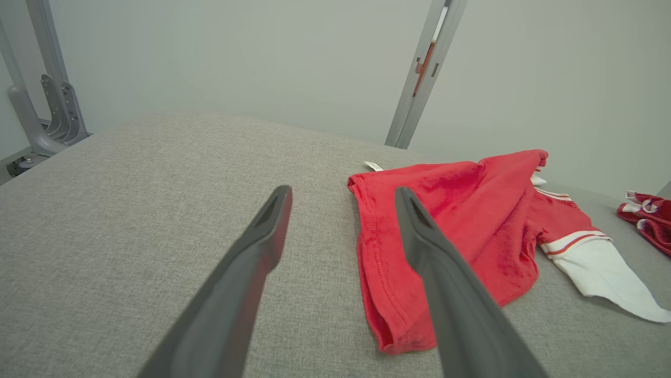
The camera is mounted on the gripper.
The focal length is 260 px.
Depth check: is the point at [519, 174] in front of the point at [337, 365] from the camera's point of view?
No.
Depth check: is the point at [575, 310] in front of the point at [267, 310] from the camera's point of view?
No.
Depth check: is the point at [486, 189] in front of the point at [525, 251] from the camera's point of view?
No.
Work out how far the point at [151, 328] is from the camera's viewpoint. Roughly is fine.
16 cm.
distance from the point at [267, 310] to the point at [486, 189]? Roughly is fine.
29 cm.
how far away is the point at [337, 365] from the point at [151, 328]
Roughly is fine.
12 cm.
